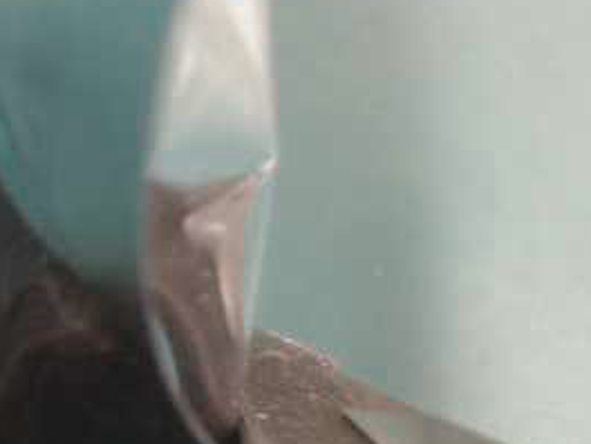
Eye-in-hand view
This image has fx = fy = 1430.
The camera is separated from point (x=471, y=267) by 18.2 centimetres.
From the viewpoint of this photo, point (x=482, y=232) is 18.5 centimetres away.
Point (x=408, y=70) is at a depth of 19.7 centimetres.
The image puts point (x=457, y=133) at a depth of 19.3 centimetres.
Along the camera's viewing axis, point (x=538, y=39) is 20.3 centimetres out.
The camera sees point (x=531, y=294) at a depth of 18.3 centimetres.
